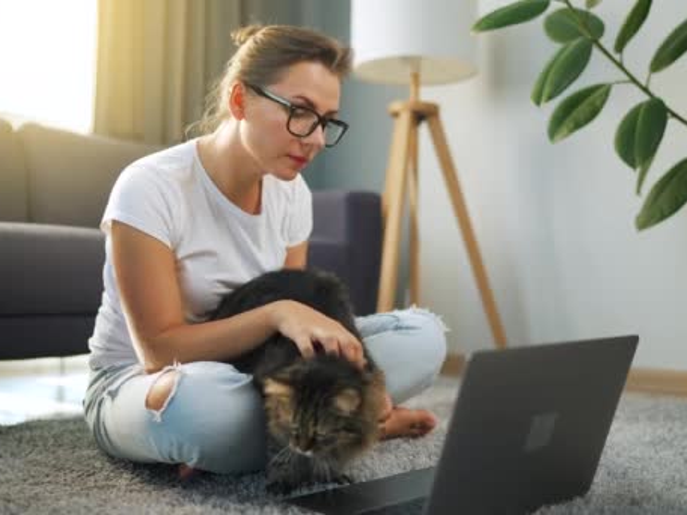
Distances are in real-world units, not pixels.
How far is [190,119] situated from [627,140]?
204 cm

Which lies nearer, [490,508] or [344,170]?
[490,508]

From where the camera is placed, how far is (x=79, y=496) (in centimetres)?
124

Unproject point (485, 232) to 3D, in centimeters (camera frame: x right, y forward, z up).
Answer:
(58, 324, 10)

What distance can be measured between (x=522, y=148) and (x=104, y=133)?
67.0 inches

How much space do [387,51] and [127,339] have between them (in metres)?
1.74

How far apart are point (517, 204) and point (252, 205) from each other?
5.96ft

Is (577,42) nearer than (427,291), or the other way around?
(577,42)

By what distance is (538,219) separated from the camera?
3068 millimetres

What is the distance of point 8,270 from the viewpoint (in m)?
2.09

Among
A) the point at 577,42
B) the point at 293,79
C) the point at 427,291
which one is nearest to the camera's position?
the point at 293,79

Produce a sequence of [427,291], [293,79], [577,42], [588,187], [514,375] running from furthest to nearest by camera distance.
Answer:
[427,291] → [588,187] → [577,42] → [293,79] → [514,375]

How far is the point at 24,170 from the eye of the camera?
2903 mm

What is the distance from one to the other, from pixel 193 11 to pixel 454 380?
1.99m

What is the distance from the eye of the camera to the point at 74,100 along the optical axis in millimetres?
3386

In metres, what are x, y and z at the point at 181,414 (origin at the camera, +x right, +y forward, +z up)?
(-0.24, 1.22, -0.24)

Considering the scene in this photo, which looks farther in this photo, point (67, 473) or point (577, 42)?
point (577, 42)

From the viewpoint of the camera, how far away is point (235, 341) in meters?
1.27

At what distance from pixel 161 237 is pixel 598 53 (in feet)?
6.86

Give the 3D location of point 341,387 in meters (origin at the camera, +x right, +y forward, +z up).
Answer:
(0.00, 1.08, -0.18)

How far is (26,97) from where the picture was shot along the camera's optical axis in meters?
3.28

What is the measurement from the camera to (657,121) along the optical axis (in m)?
2.15

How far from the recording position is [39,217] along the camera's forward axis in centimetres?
290
